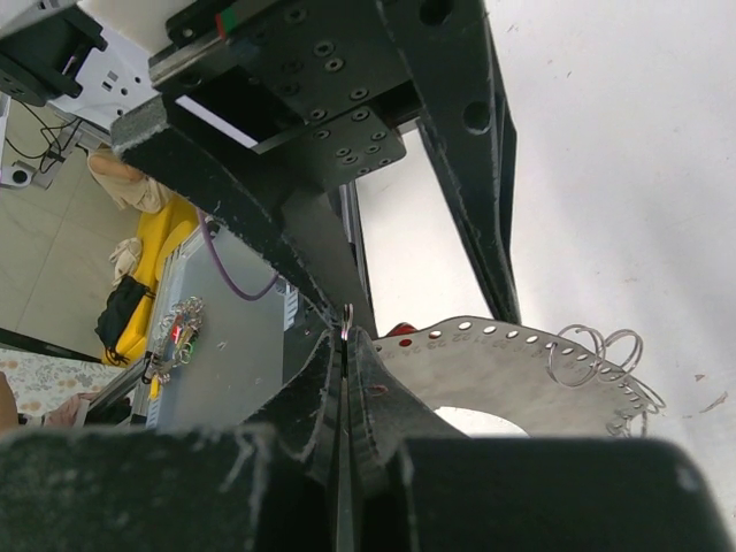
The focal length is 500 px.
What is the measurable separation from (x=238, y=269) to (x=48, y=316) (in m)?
2.226

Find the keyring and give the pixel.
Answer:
(574, 359)

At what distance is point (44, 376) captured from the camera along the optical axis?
7.412ft

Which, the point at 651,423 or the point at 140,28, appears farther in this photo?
the point at 651,423

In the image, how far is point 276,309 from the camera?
0.672 meters

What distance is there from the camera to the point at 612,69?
440mm

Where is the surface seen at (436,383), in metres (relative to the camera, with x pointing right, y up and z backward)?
(0.026, -0.041, -0.188)

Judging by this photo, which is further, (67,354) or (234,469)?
(67,354)

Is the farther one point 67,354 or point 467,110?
point 67,354

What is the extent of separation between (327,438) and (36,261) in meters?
3.026

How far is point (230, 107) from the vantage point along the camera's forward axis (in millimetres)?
153

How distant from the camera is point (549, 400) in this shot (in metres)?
0.201

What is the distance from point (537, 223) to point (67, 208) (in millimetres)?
3001

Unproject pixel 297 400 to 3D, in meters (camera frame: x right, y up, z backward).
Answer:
(-0.013, -0.023, -0.089)

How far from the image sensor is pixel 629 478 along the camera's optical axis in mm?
31

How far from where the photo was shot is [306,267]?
170 mm

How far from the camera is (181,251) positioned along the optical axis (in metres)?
1.069

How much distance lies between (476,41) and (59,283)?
9.830ft
